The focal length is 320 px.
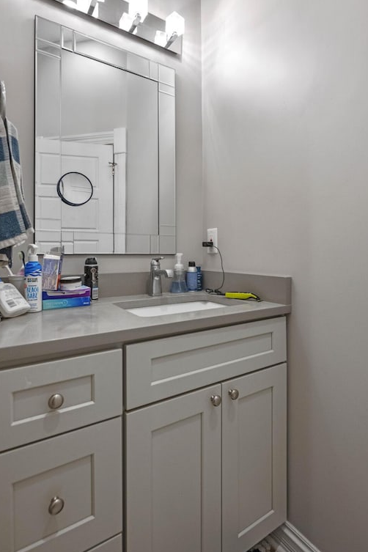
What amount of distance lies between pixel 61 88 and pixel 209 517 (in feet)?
5.22

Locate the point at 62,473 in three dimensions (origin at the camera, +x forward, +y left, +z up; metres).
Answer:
(0.75, 0.27, -0.44)

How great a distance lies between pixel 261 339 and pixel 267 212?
0.51 meters

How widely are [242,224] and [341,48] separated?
0.70 m

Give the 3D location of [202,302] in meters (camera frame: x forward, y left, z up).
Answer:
(1.47, -0.09, -0.12)

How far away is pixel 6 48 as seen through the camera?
1.16 meters

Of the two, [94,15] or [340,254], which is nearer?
[340,254]

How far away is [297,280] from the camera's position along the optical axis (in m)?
1.16

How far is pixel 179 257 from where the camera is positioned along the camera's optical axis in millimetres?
1520

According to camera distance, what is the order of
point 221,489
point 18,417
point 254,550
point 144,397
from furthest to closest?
1. point 254,550
2. point 221,489
3. point 144,397
4. point 18,417

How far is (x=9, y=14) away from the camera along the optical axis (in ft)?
3.81

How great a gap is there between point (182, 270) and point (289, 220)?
1.81 ft

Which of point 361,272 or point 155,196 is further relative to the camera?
point 155,196

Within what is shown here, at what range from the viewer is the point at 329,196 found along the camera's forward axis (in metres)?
1.03

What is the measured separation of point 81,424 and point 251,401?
1.89 feet

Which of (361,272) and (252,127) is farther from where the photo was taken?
(252,127)

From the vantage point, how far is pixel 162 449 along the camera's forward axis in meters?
0.89

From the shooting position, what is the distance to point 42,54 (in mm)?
1214

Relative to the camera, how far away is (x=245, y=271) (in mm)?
1398

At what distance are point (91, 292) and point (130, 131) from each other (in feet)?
2.44

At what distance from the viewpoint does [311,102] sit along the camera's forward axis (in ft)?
3.55

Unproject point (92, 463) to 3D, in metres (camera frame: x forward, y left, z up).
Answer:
(0.78, 0.22, -0.45)

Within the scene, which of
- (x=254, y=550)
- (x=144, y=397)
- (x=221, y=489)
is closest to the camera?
(x=144, y=397)
